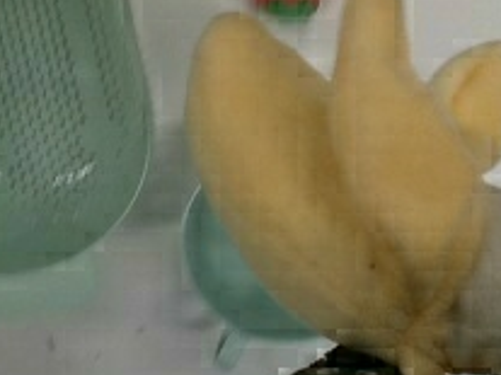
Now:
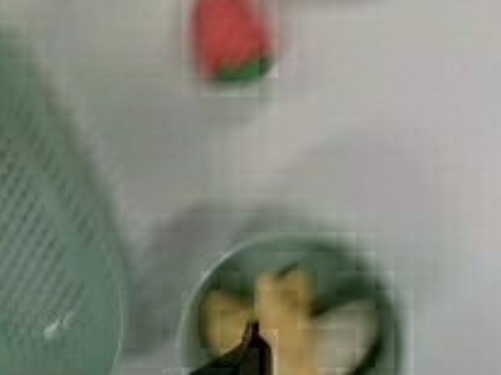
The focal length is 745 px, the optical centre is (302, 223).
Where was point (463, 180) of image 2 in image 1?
hidden
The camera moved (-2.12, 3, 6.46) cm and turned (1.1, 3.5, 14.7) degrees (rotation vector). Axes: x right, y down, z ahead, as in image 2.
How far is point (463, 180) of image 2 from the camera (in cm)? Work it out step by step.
In image 1: hidden, so can't triangulate
Depth ~ 45.1 cm
